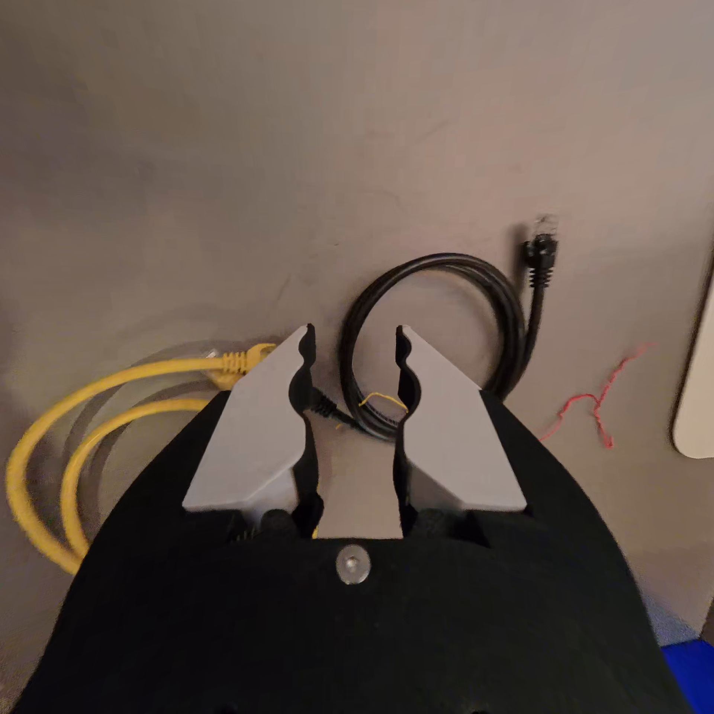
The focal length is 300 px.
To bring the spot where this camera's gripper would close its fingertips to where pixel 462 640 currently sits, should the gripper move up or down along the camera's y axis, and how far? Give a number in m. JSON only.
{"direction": "down", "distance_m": 0.054}

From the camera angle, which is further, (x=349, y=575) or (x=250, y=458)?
(x=250, y=458)

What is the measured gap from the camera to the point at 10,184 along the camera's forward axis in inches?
5.39

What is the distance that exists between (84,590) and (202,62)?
0.198 meters

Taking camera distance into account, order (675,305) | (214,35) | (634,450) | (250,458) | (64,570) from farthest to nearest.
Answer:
(634,450) → (675,305) → (64,570) → (214,35) → (250,458)

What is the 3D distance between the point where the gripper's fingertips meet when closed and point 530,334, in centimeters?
10.7

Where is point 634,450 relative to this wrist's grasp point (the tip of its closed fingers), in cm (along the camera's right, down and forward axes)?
(21.1, 8.7, 7.6)

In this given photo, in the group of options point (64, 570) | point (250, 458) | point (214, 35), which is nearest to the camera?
point (250, 458)

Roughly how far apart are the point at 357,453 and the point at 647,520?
25.7 cm

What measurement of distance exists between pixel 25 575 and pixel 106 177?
0.754 feet

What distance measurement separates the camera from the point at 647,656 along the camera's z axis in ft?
0.143

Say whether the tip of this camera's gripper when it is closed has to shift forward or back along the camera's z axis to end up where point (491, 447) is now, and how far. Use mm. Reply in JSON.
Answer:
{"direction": "back", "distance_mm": 78}

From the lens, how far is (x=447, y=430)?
0.260 ft

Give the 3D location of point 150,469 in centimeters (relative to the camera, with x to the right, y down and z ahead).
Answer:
(-4.7, 2.6, 6.8)

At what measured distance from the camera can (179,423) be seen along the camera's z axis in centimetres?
17.2

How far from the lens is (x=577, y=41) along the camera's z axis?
16.1 centimetres

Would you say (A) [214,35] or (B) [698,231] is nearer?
(A) [214,35]

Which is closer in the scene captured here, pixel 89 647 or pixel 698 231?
pixel 89 647

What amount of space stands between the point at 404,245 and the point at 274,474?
0.144 metres

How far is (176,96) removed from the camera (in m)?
0.140

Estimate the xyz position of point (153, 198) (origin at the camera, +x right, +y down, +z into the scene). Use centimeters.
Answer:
(-10.0, -7.8, 14.7)

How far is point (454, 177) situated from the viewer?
6.56 inches

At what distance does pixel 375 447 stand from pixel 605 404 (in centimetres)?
17.0

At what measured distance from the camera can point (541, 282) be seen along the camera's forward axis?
0.557ft

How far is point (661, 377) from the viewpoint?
21.8 cm

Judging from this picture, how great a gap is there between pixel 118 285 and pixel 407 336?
0.484ft

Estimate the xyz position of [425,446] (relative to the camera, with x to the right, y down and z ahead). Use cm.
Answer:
(1.7, 2.2, 7.5)
